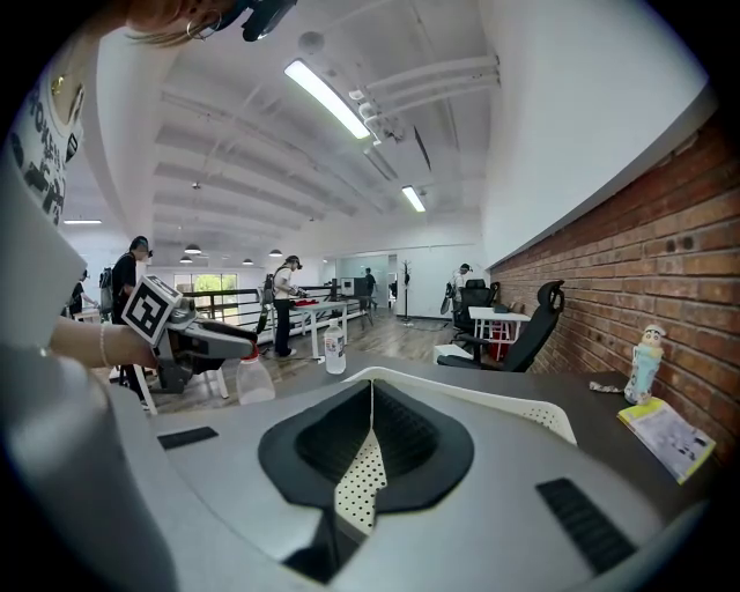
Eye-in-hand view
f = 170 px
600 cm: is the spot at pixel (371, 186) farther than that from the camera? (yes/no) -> No.
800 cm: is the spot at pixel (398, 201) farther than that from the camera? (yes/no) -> No.
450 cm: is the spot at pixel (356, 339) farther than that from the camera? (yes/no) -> No.
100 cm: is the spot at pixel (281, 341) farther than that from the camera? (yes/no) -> Yes.
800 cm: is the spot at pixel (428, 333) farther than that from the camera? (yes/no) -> No.
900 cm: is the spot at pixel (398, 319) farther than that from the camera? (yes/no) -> No.
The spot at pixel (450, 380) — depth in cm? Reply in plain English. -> Close to 53 cm.
